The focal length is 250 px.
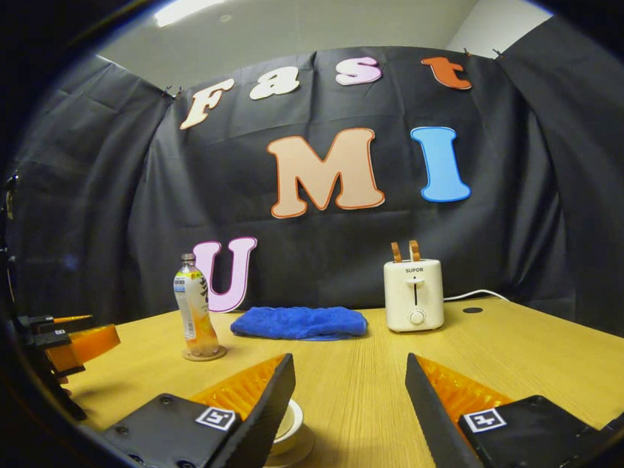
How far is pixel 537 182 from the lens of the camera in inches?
22.75

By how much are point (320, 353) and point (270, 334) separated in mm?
161

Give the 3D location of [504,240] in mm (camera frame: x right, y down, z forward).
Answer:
(680, 12, 659)

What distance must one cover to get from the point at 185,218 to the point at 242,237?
0.324 m

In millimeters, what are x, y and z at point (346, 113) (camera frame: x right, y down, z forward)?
(108, -526, 806)

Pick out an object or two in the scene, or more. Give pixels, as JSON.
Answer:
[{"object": "teacup", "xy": [287, 424]}]

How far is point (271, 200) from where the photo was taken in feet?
2.891

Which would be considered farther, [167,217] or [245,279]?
[167,217]

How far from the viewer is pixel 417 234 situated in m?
0.767

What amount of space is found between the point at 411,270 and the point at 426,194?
1.310 feet

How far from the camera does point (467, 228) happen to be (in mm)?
698

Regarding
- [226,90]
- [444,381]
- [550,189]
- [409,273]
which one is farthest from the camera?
[226,90]

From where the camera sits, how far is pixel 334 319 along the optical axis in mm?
538

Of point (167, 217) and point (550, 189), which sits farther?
point (167, 217)

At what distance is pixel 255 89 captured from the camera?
0.913 m

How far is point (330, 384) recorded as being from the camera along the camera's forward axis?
28.7 cm

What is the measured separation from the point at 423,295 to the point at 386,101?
0.798m

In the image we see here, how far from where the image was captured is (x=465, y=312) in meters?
0.550
